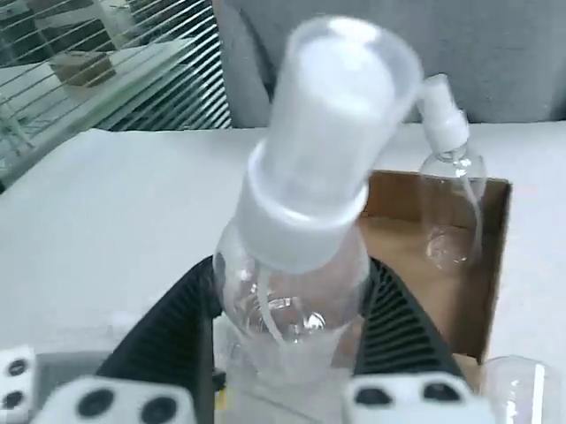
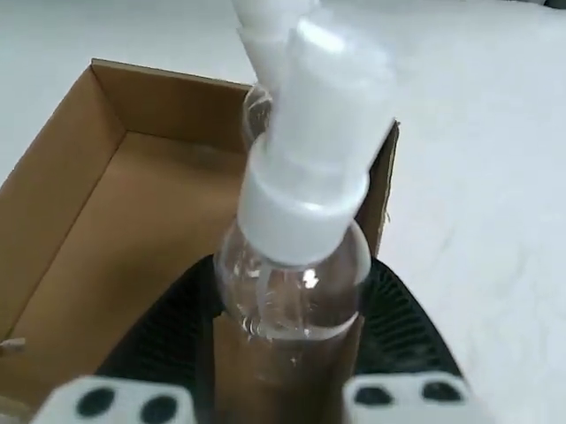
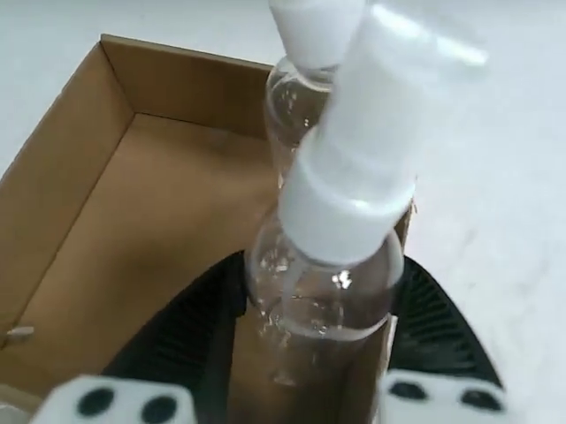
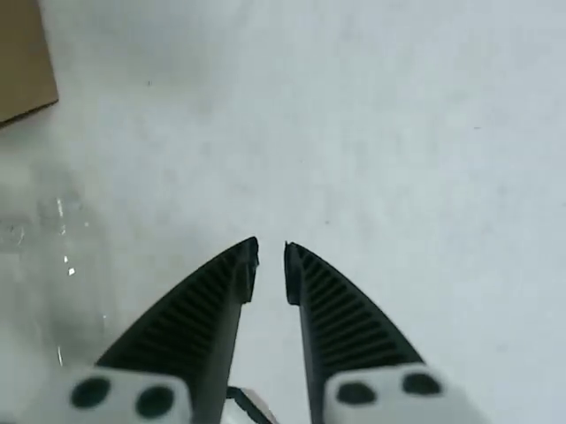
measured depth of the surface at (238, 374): 27.1 cm
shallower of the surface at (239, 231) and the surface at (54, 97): The surface at (54, 97)
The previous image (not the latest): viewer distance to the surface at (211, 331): 9.6 cm
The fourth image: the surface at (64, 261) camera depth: 23.2 cm
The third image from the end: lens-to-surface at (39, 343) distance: 18.2 cm
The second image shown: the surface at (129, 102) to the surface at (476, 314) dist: 20.1 cm
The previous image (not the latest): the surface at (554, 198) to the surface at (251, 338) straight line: 17.0 cm
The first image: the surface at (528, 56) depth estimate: 37.8 cm
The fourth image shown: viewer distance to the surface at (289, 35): 17.3 cm
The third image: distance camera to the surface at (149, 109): 22.0 cm
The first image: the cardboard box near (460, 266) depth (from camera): 31.3 cm
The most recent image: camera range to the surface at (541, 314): 23.2 cm
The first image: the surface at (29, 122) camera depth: 71.3 cm
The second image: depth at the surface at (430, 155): 23.3 cm
